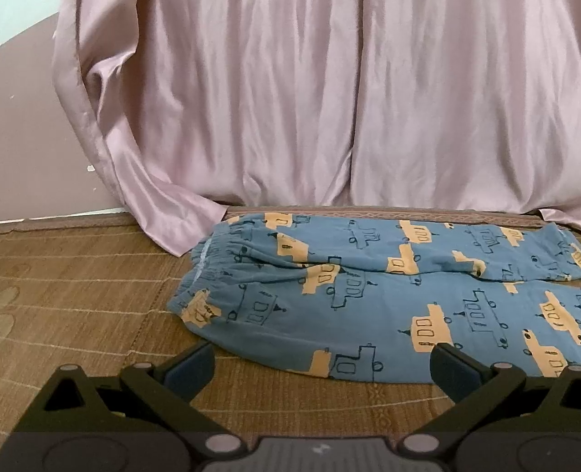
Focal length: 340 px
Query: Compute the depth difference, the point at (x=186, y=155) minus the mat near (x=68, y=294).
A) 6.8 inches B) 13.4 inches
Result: A)
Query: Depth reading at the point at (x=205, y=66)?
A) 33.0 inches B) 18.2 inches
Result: B)
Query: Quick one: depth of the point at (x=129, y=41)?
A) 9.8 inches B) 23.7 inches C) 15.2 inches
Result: C)
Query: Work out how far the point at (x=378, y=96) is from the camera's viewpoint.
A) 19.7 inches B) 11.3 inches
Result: A)
